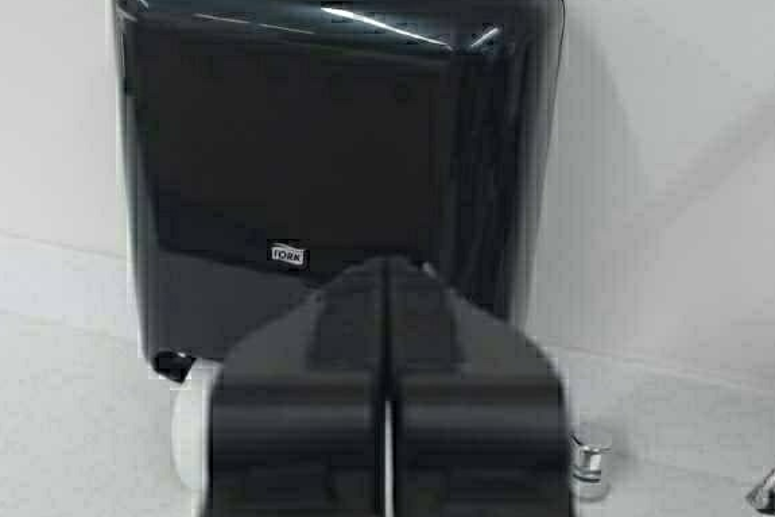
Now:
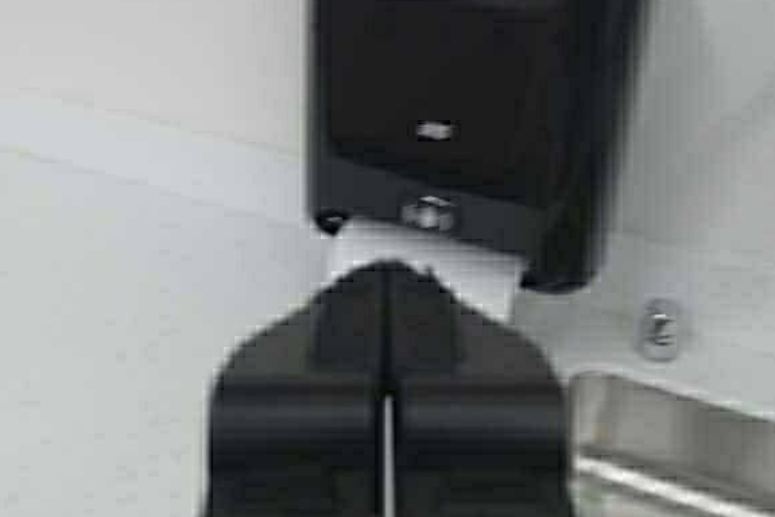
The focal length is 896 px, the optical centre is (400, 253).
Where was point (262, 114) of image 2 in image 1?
[101, 219]
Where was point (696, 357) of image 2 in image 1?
[633, 488]
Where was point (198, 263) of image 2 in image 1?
[28, 410]
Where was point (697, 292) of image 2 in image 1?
[629, 408]
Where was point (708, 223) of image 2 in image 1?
[635, 328]
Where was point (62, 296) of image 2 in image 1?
out of view
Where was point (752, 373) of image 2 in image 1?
[701, 505]
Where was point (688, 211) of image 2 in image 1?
[610, 315]
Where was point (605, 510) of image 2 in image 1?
out of view
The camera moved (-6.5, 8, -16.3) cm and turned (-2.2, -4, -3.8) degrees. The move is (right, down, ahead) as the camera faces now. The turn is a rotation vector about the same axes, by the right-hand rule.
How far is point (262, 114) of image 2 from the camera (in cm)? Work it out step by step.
Match in image 1: (101, 219)
Lens distortion: small
Corrected for the turn = (101, 219) rotated by (2.2, 4, 3.8) degrees = (172, 168)
Parallax in x = 172 - 262 = -90 px
Pixels from centre = 172 - 400 = -228 px
Depth = (focal length · move right - pixels from centre · move ahead) / parallax = (896 · (-6.5) - (-228) · (-16.3)) / (-90) = (-5824 - 3716.4) / (-90) = -9540.4 / (-90) = 106.0 cm
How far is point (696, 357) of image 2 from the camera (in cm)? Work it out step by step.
Match in image 1: (633, 488)
Lens distortion: small
Corrected for the turn = (633, 488) rotated by (2.2, 4, 3.8) degrees = (683, 473)
Parallax in y = 473 - 357 = 116 px
Pixels from centre = 473 - 253 = 220 px
Depth = (focal length · move down - pixels from centre · move ahead) / parallax = (896 · 8 - 220 · (-16.3)) / 116 = (7168 - (-3586)) / 116 = 10754 / 116 = 92.7 cm
